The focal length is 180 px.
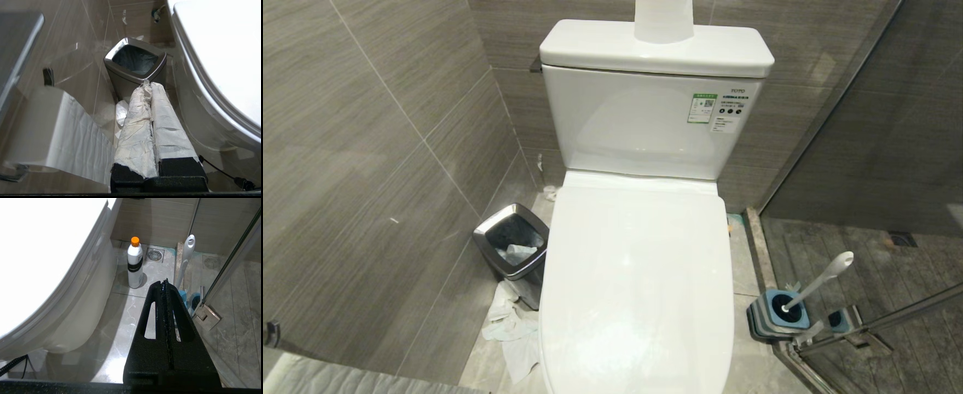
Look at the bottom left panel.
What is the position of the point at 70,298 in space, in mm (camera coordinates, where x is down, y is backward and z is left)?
(4, -395, 132)

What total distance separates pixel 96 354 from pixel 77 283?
14.78 inches

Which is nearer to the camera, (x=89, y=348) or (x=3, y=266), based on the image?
(x=3, y=266)

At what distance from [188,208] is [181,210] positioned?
0.101 ft

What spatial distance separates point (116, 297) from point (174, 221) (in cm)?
44.5

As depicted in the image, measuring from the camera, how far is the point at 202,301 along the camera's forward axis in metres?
0.419

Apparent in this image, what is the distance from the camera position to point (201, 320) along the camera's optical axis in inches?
18.18

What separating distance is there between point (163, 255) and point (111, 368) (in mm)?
605

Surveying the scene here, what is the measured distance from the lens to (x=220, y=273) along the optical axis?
1.121ft

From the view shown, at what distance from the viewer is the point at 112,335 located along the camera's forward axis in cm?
71.2

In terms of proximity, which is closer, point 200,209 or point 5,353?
point 5,353

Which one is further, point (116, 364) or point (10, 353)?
point (116, 364)

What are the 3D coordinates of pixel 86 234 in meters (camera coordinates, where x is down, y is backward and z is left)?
(-0.140, -0.405, 0.099)

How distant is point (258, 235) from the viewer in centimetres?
24.8

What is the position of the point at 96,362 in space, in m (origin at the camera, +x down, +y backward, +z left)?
(0.248, -0.669, 0.128)

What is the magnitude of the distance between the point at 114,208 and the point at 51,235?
0.210 m

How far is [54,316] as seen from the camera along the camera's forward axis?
1.228ft

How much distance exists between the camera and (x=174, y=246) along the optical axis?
928 mm

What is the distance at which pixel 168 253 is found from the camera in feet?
3.040

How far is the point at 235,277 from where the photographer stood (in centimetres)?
31.6

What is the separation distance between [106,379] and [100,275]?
1.257 feet
